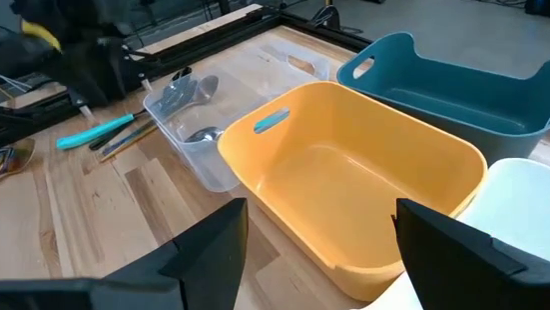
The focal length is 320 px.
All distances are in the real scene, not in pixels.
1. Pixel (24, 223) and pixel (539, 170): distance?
The distance is about 51.6 cm.
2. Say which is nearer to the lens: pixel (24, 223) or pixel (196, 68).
I'd say pixel (24, 223).
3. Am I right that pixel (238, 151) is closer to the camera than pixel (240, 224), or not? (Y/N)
N.
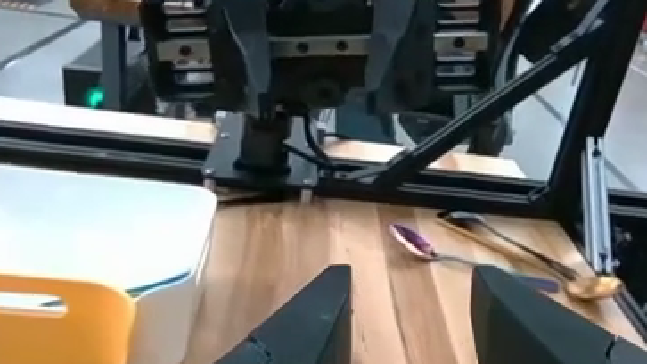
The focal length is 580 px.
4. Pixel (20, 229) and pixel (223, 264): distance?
The distance is about 16.6 cm.
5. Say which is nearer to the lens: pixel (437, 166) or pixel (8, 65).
I'd say pixel (437, 166).
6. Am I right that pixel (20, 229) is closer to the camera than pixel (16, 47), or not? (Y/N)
Y.
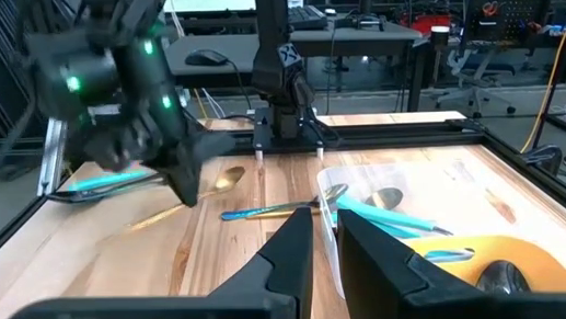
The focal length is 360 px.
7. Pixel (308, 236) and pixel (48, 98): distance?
The distance is about 32.6 cm.
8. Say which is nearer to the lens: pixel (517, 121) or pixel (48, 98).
I'd say pixel (48, 98).
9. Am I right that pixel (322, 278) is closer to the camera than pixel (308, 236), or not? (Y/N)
N.
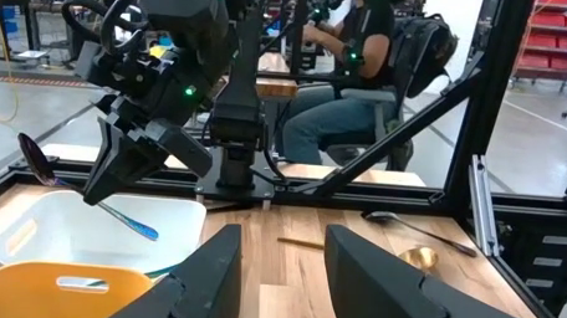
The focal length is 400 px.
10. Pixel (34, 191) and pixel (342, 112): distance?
The distance is about 119.9 cm.
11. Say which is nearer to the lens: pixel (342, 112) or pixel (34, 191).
I'd say pixel (34, 191).
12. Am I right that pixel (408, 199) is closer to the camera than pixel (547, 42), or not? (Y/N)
Y.
